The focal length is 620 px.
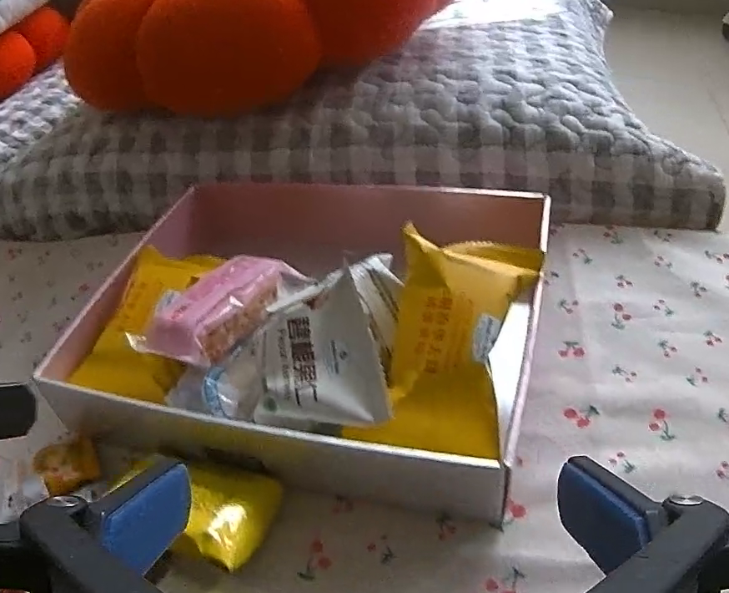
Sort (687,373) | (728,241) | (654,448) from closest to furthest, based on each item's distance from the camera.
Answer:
1. (654,448)
2. (687,373)
3. (728,241)

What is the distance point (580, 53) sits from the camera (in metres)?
0.51

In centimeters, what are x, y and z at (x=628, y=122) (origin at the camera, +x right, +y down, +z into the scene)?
(19.3, -12.9, 41.6)

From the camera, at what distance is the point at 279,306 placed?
1.024 ft

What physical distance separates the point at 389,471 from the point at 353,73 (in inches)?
13.65

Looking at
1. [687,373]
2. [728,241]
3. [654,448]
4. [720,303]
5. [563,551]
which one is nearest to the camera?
[563,551]

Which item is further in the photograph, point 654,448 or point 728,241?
point 728,241

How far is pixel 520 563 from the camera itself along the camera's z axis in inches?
9.46

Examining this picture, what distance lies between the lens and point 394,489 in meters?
0.26

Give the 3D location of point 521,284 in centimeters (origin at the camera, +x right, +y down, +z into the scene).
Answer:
(7.8, -0.6, 30.1)

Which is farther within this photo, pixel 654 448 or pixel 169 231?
pixel 169 231

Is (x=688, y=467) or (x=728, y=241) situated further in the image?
(x=728, y=241)

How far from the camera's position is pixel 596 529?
10.7cm

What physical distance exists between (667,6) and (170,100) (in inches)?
81.28

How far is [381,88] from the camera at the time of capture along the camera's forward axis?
0.46 metres

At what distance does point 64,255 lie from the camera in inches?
19.27

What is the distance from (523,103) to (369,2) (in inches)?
5.24

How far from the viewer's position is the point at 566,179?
409 millimetres

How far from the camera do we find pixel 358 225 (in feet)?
1.37

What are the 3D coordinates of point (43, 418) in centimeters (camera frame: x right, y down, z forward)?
(-20.2, 7.5, 34.9)

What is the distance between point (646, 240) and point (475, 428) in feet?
0.71

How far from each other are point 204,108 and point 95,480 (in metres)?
0.28

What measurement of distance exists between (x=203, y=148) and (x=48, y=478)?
0.28m
